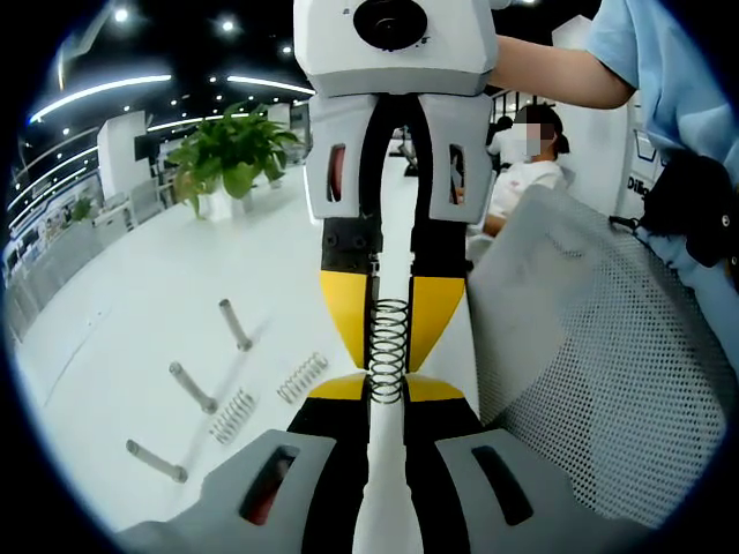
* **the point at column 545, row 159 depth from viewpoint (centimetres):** 75.1
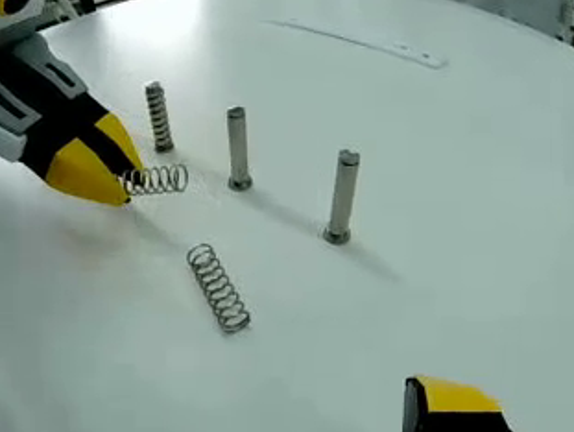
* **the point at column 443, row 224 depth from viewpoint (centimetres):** 25.8
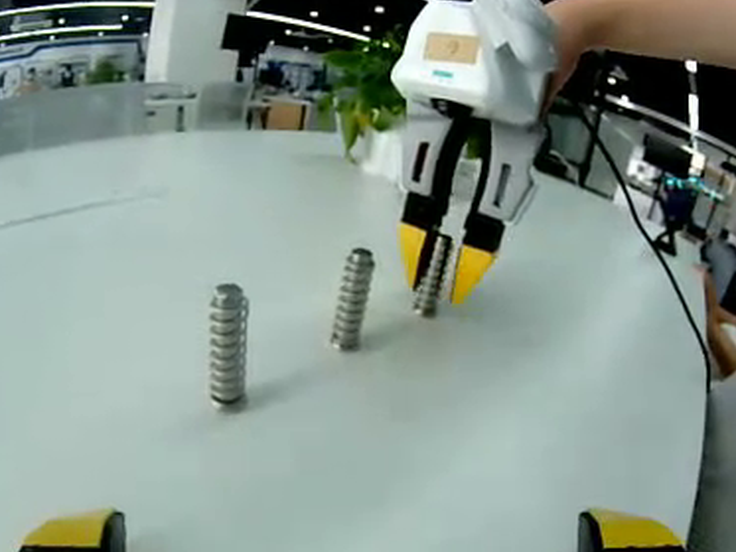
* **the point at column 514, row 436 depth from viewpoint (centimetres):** 19.2
